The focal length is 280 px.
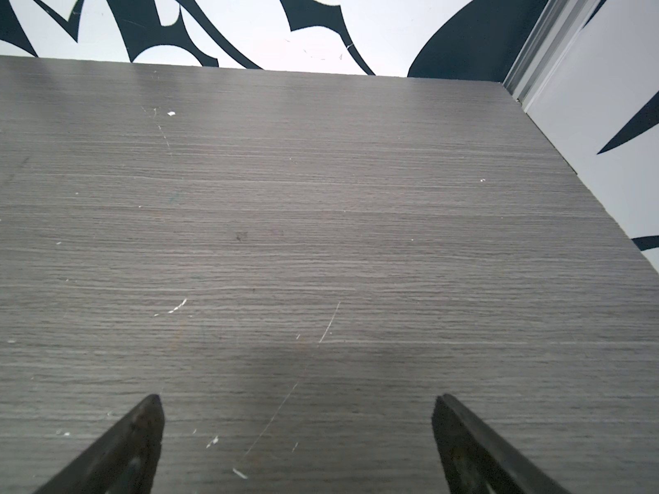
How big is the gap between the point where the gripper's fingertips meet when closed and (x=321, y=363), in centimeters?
5.8

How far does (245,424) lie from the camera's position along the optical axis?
130mm

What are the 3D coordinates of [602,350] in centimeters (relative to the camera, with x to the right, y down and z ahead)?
(15.9, 5.7, 17.9)

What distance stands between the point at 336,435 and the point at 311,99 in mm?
309

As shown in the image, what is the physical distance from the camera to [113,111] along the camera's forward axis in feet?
0.884

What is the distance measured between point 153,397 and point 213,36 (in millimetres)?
397

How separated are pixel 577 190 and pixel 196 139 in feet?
1.161

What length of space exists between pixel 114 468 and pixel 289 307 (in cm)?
10.9

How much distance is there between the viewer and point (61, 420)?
11.9cm

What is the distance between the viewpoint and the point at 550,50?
0.374 m

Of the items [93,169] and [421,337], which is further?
[93,169]

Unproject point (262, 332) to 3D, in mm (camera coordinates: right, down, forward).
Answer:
(-39, 46, 155)

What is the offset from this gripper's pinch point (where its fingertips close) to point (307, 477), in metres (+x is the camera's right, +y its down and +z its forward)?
(0.000, 0.045, 0.028)

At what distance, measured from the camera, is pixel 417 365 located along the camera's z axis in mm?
157

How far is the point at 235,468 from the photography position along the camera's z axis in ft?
0.393

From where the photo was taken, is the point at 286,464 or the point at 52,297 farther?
the point at 52,297

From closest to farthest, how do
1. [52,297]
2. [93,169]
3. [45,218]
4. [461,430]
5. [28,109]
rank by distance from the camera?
[461,430]
[52,297]
[45,218]
[93,169]
[28,109]

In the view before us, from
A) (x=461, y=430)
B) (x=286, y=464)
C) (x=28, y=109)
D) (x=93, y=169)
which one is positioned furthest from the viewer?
(x=28, y=109)

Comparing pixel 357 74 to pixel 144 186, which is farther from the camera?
pixel 357 74

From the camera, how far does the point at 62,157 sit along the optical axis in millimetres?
221

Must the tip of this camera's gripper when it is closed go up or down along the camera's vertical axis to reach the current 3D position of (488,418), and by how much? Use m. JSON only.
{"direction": "down", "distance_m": 0.030}

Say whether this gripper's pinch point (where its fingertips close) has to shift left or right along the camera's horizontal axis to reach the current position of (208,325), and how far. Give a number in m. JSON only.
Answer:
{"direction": "left", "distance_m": 0.061}

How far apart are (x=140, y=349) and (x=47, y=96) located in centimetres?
32.4

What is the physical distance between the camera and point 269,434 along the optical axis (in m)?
0.128

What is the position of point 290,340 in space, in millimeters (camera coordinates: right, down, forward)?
(-23, 50, 155)

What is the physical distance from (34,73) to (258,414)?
45.5cm

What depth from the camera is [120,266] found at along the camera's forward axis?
168mm
